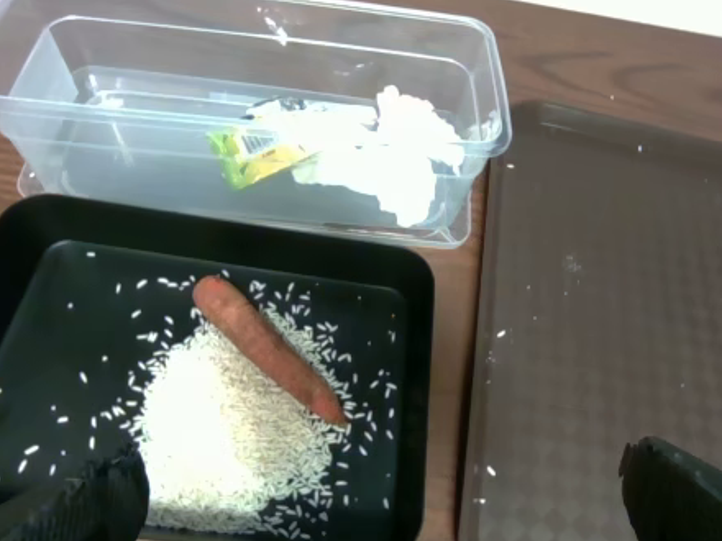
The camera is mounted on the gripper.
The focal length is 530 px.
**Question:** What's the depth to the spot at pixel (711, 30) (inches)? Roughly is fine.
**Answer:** 23 inches

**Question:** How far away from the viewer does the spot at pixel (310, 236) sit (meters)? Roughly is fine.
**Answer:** 0.35 meters

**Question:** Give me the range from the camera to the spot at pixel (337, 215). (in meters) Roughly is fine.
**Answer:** 0.40 meters

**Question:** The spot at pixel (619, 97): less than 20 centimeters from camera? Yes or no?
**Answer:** No

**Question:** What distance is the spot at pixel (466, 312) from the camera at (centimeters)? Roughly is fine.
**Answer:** 38 centimeters

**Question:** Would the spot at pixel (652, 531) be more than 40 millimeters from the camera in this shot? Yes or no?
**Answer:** Yes

